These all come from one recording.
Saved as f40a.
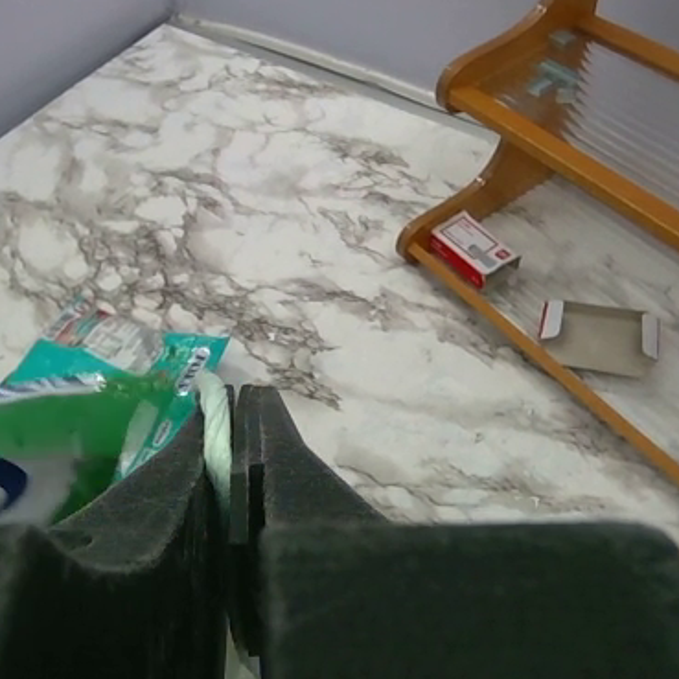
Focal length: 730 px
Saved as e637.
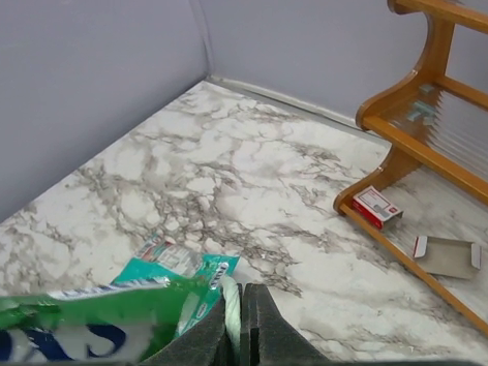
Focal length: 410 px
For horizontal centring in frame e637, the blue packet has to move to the right.
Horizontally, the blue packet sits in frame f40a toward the left.
